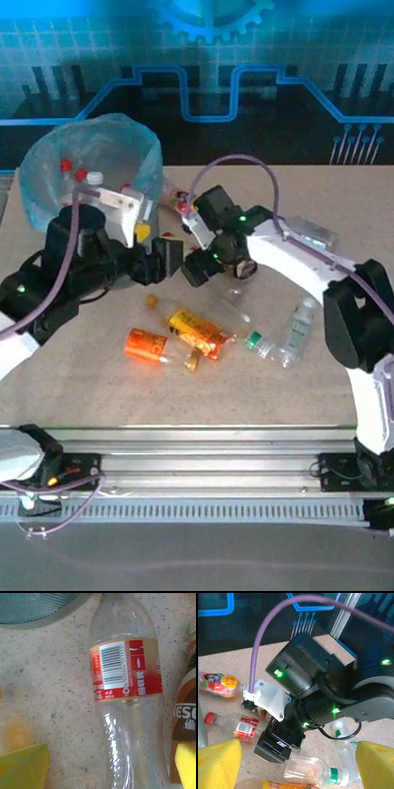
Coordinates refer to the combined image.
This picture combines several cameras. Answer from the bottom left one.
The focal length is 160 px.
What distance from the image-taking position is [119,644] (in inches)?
4.58

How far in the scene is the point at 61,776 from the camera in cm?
18.4

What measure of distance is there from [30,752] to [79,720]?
0.336 feet

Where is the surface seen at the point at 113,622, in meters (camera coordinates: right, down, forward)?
(0.013, -0.055, 0.127)

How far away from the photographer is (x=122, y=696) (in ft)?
0.380

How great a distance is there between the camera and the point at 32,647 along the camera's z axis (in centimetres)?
18.9

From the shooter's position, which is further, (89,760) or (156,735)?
(89,760)

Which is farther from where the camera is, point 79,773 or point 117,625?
point 79,773

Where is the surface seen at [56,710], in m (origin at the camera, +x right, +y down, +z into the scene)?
(-0.047, 0.022, 0.185)

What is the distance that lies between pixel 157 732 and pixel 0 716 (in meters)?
0.175

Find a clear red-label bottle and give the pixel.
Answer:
[126, 695]

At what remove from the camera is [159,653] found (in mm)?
171

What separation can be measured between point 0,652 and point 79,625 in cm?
9.7

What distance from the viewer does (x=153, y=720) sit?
127mm

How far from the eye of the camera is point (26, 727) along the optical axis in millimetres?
189

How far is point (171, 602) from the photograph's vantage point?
0.170 meters

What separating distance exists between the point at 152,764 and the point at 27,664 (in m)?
0.168
